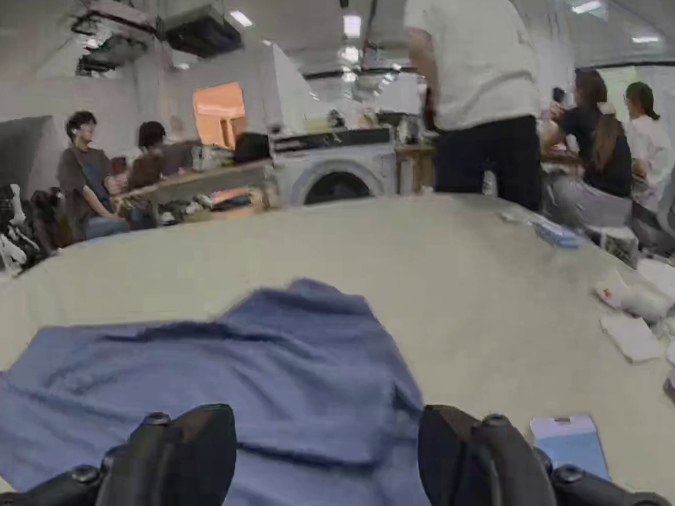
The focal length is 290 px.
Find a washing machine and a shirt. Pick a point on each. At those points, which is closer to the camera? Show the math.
Washing machine: pixel (344, 163), depth ≈ 134.2 cm
Shirt: pixel (486, 59), depth ≈ 76.2 cm
Comparison: 76.2 < 134.2
Closer: shirt
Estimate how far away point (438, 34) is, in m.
0.800
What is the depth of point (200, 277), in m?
0.573
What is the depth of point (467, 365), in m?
0.288
